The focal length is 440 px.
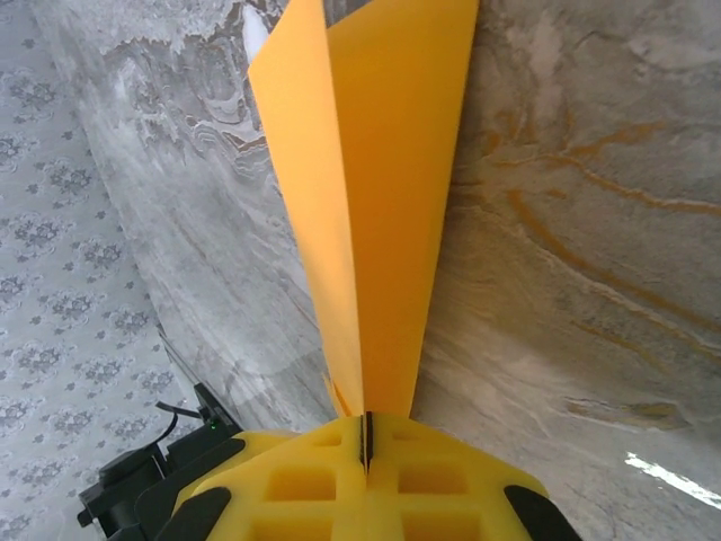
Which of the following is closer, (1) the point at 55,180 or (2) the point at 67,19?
(2) the point at 67,19

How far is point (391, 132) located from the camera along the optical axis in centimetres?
9.5

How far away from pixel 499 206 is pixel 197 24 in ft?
0.503

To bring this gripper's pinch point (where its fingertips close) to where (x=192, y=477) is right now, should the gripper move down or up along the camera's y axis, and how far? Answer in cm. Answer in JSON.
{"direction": "down", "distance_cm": 3.5}

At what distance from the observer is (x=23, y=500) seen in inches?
25.98

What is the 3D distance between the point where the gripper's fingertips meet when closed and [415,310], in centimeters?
3.6

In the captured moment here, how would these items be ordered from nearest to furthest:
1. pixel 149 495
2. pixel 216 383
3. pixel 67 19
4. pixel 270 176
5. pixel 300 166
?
pixel 300 166 → pixel 149 495 → pixel 270 176 → pixel 67 19 → pixel 216 383

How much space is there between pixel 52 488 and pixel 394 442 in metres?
0.836

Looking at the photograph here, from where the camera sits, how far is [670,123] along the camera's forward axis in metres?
0.064

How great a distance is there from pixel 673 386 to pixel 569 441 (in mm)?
32

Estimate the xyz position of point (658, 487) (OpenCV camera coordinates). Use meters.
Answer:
(0.060, 0.044, 0.088)

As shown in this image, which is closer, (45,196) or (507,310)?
(507,310)

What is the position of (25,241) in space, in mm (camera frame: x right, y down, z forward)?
(-462, -40, 597)

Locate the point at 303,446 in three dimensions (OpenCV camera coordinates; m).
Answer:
(-0.010, 0.030, 0.075)

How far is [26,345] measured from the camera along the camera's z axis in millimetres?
622

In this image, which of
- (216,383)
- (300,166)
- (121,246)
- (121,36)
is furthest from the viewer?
(121,246)

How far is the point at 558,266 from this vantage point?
8.8cm

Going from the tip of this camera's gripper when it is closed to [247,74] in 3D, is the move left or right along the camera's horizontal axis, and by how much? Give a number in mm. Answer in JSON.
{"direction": "left", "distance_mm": 43}

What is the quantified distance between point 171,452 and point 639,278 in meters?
0.492

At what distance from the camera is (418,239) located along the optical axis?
0.106 metres

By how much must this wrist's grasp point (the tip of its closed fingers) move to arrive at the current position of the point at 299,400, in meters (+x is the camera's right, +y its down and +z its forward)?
(-0.038, 0.041, 0.165)

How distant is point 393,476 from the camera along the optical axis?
0.066 metres

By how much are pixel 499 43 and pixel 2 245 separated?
714mm

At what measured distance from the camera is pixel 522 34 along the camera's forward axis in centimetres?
7.6

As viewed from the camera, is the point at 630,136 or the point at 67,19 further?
the point at 67,19

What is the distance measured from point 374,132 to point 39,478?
2.727 feet

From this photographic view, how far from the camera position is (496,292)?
0.104m
